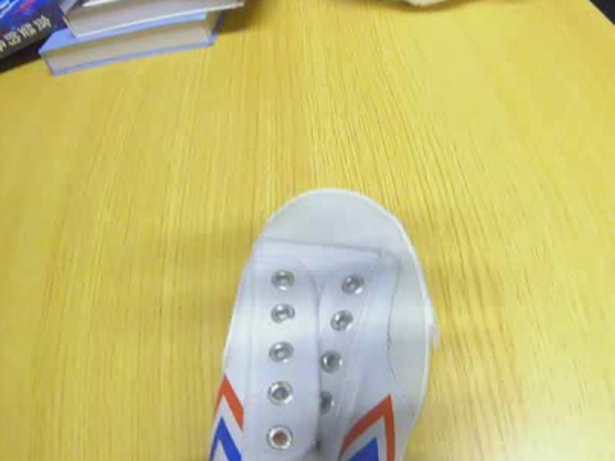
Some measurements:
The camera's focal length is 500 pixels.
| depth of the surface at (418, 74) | 34.4 centimetres |
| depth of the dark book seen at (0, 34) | 40.4 centimetres |
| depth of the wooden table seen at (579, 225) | 25.1 centimetres |
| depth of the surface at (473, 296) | 23.7 centimetres |
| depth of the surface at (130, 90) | 38.7 centimetres |
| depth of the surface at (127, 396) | 23.4 centimetres |
